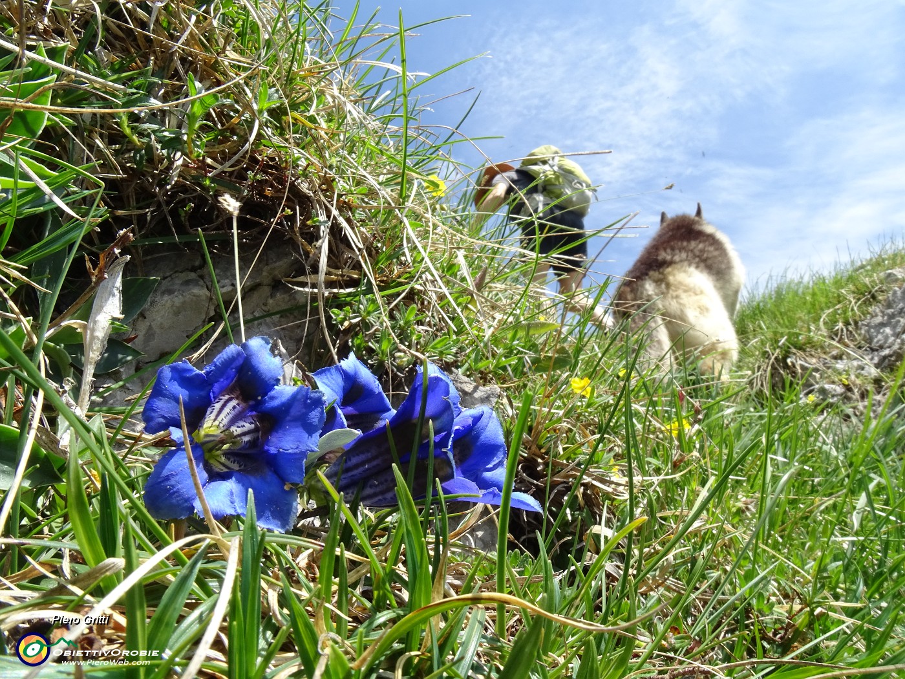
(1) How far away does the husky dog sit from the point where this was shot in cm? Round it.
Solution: about 282 cm
